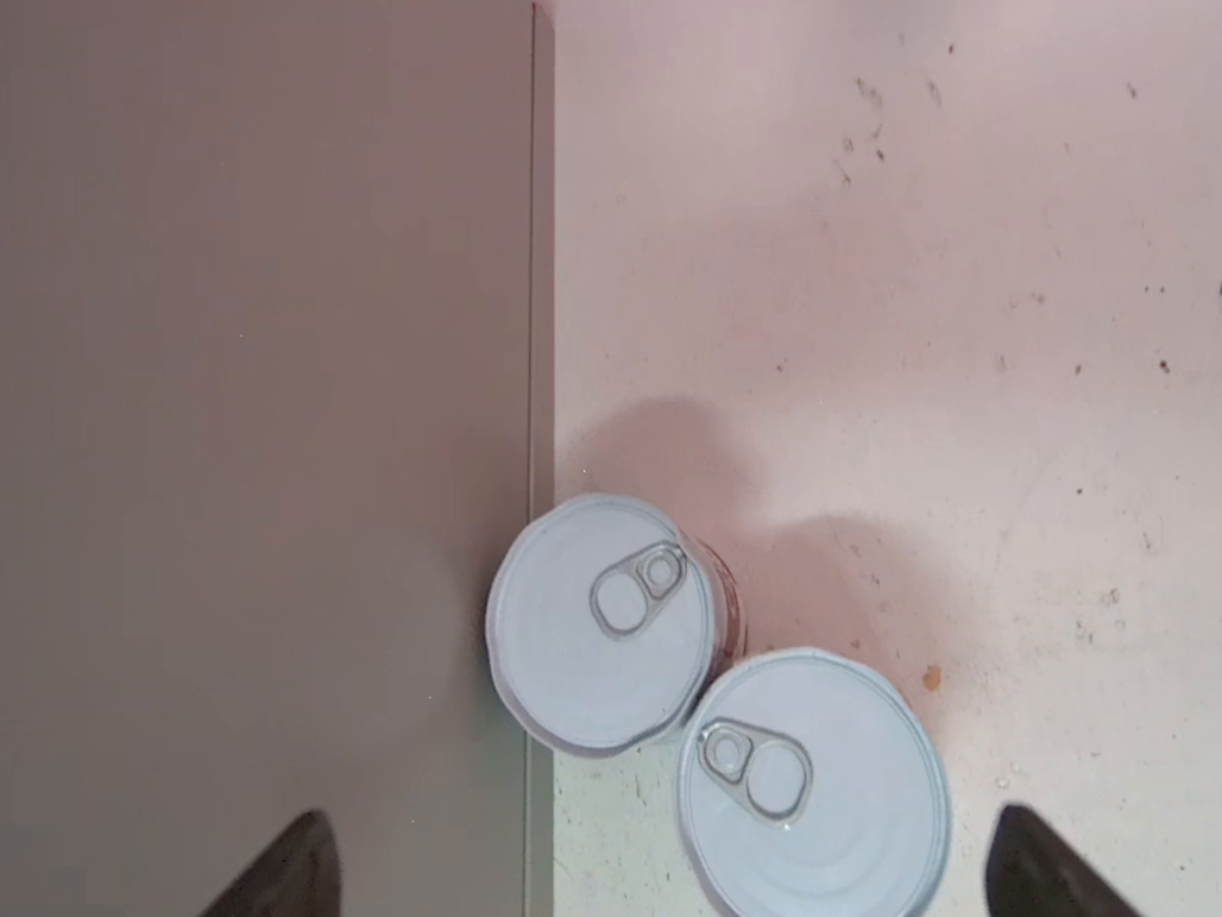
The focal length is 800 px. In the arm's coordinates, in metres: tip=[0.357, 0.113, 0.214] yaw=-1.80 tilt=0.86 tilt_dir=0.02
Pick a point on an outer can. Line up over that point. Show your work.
Outer can: at (816, 805)
Where the gripper would land: (784, 772)
Offset right in the picture ≈ 0.008 m
Offset up in the picture ≈ -0.008 m
Picture right, in the arm's axes = (cos(yaw), sin(yaw)) = (cos(-1.80), sin(-1.80)) = (-0.227, -0.974)
Picture up, in the arm's axes = (-sin(yaw), cos(yaw)) = (0.974, -0.227)
Move = offset right × picture right + offset up × picture up = 0.008 × (-0.227, -0.974) + (-0.008) × (0.974, -0.227) = (-0.010, -0.006) m
Target = tip + move = (0.357, 0.113) + (-0.010, -0.006) = (0.347, 0.107) m
Length of the move = √((-0.010)² + (-0.006)²) = 0.012 m
Already lined up (within 0.02 m)? 0.012 < 0.02, so yes
